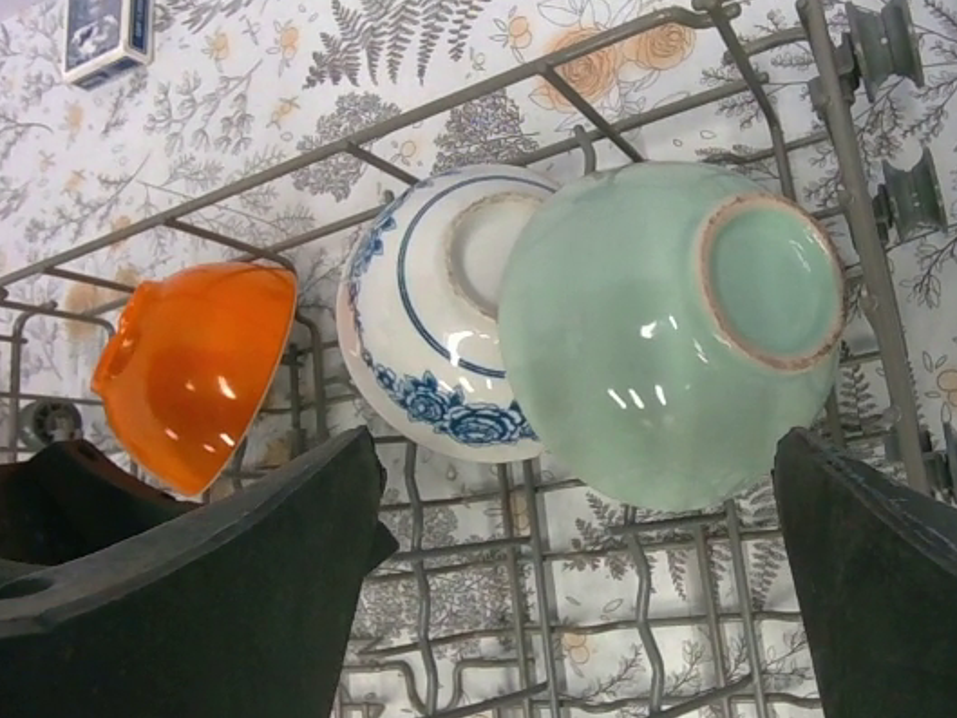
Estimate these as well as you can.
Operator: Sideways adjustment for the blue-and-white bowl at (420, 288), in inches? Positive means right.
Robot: -2.0
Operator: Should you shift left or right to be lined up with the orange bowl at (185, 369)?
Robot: left
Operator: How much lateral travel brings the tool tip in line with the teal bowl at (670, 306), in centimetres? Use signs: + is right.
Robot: +2.5
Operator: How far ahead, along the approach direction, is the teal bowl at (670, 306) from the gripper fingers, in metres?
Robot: 0.063
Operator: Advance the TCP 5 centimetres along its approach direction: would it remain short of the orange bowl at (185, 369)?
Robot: yes
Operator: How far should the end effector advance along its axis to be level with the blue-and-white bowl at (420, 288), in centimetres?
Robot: 10.0
